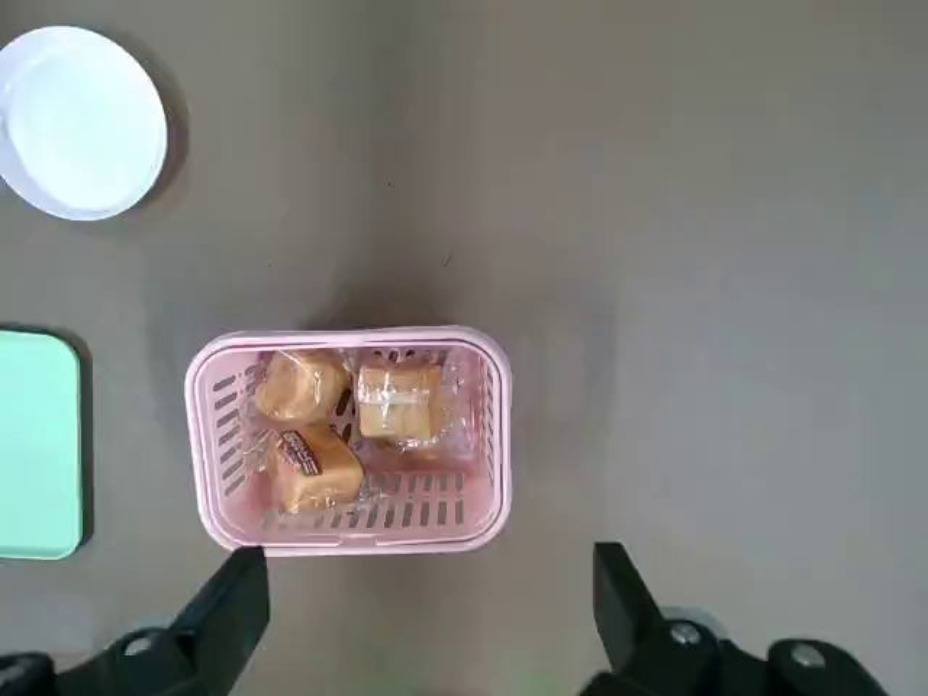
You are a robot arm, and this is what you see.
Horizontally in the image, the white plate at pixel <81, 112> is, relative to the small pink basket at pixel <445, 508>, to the left.
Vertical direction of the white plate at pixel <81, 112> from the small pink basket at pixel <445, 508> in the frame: up
